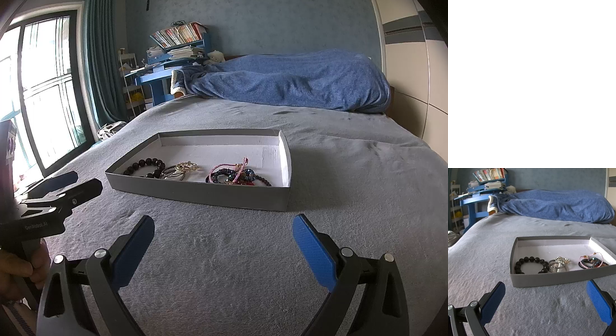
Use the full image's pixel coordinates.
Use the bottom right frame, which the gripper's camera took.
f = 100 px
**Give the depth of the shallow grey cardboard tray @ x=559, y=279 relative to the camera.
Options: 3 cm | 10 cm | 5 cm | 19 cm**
19 cm

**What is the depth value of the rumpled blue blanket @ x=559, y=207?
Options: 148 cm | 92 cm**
92 cm

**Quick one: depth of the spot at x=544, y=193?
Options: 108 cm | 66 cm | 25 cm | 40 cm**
108 cm

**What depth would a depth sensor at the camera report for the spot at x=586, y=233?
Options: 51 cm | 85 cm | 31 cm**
51 cm

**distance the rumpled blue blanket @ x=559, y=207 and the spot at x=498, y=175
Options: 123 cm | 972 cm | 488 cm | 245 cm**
123 cm

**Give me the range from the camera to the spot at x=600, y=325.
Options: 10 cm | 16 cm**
10 cm

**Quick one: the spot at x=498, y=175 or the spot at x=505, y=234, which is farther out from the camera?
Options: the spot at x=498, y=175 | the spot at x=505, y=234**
the spot at x=498, y=175

